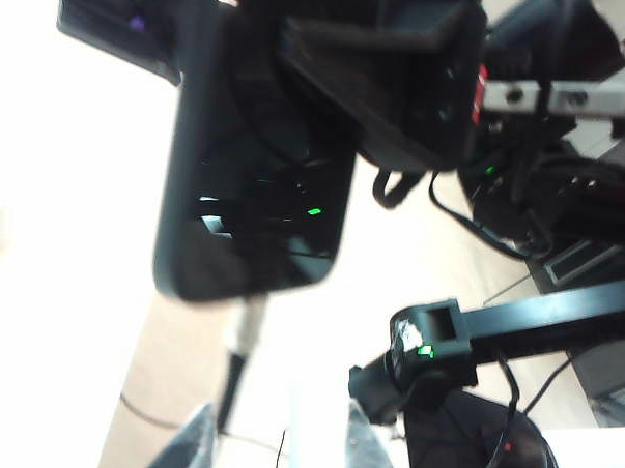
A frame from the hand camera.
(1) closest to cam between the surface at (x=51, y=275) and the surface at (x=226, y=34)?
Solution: The surface at (x=226, y=34)
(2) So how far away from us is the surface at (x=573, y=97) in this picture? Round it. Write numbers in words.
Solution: Seventeen centimetres
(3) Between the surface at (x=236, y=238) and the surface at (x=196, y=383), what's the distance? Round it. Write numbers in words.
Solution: One hundred twenty-two centimetres
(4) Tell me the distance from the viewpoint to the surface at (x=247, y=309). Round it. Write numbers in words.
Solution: Fourteen centimetres
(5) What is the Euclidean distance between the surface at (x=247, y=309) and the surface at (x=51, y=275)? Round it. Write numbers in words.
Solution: Thirty centimetres
